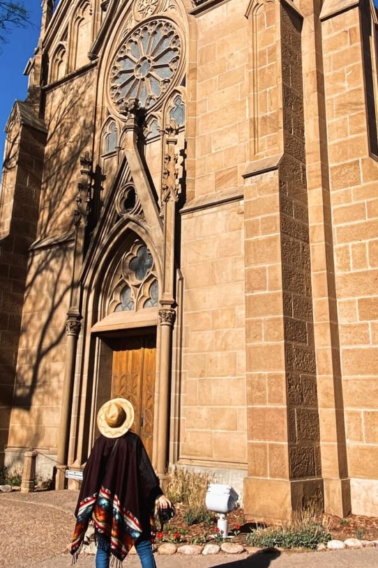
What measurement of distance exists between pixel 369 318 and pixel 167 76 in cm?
746

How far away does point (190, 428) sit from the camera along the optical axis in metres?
11.0

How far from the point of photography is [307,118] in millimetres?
10747

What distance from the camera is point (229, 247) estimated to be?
11034 millimetres

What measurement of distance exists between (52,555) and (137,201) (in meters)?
7.52

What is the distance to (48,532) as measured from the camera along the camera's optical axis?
341 inches

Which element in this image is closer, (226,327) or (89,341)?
(226,327)

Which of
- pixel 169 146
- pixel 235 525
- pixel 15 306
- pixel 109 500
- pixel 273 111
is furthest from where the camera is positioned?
pixel 15 306

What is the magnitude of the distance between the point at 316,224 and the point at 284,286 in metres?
1.49

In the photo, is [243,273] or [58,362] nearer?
[243,273]

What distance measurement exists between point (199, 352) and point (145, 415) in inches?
86.3

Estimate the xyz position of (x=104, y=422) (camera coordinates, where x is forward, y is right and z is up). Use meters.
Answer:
(5.49, -0.74, -1.18)

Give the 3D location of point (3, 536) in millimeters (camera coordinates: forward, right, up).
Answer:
(8336, -2394, -3220)

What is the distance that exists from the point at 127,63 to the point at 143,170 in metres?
3.63

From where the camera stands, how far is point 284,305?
9355mm

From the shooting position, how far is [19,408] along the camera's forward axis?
48.8 feet

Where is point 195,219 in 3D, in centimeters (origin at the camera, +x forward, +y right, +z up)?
(1171, 12, 124)

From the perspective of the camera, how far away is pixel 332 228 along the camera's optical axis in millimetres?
10339

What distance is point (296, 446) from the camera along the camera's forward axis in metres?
9.09

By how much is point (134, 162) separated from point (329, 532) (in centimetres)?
812

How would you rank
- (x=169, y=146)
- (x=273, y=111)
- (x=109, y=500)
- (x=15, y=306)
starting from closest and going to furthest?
(x=109, y=500)
(x=273, y=111)
(x=169, y=146)
(x=15, y=306)

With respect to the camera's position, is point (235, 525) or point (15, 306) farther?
point (15, 306)

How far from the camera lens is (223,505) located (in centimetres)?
801
